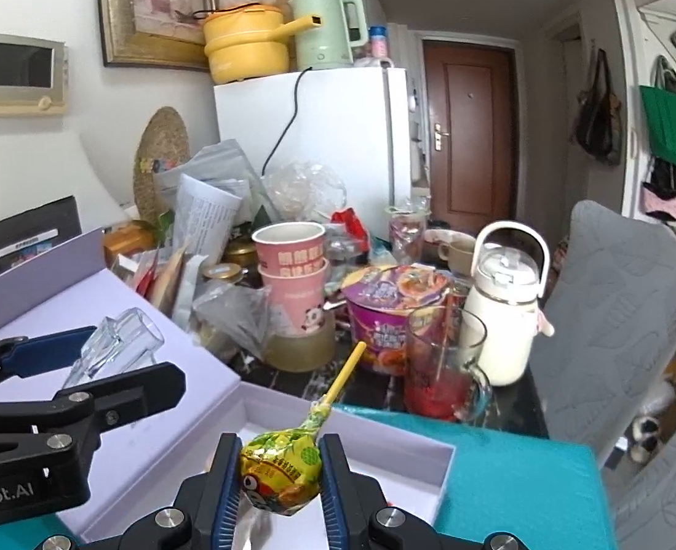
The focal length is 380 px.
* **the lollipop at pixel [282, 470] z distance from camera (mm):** 96
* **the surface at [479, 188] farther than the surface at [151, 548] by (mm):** 3565
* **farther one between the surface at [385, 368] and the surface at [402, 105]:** surface at [402, 105]
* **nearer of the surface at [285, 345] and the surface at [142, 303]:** surface at [142, 303]
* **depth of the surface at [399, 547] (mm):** 63
